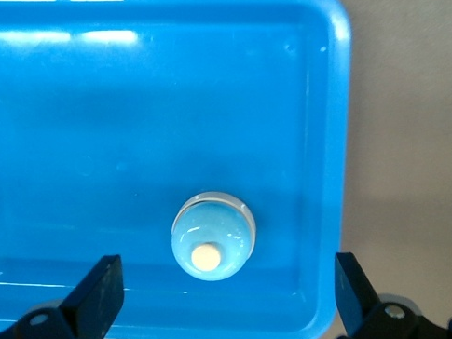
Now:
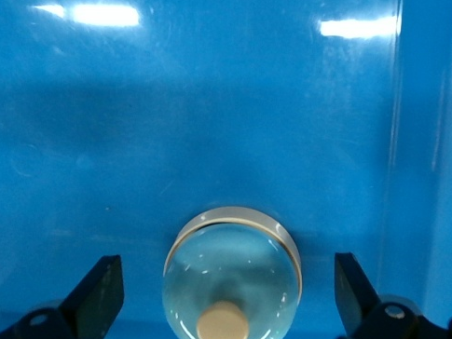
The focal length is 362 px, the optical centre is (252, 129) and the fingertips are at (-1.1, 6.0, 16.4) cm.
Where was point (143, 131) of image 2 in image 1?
[159, 130]
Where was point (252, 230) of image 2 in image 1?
[225, 205]
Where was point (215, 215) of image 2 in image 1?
[204, 196]
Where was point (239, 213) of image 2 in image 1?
[219, 195]
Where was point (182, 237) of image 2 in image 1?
[184, 210]
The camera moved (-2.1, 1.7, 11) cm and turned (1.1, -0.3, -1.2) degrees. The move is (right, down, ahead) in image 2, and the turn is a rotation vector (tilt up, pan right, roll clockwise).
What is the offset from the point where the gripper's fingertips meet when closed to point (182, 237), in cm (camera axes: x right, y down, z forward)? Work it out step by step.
In image 1: (184, 210)
Lens distortion: small
With the camera's turn undone = (184, 210) rotated by (-1.1, 0.3, 1.2) degrees = (184, 216)
Parallax in y = 216 - 237 = -21 px
Pixels from centre = 216 - 129 = 87 px
Depth = (focal length * move down - pixels from centre * move ahead) / parallax = (362 * 1.7 - 87 * 11) / (-21) = (615.4 - 957) / (-21) = -341.6 / (-21) = 16.3 cm
Right of the camera = (x - centre x) * depth / focal length = (182 - 252) * 16.3 / 362 = -3.2 cm
Down from the camera = (y - centre y) * depth / focal length = (237 - 129) * 16.3 / 362 = 4.9 cm
Offset = (right, down, depth) - fingertips = (-3.2, 4.9, 16.3) - (-1.1, 6.0, 16.4) = (-2.1, -1.1, -0.1) cm
Is that point where the fingertips would close? maybe
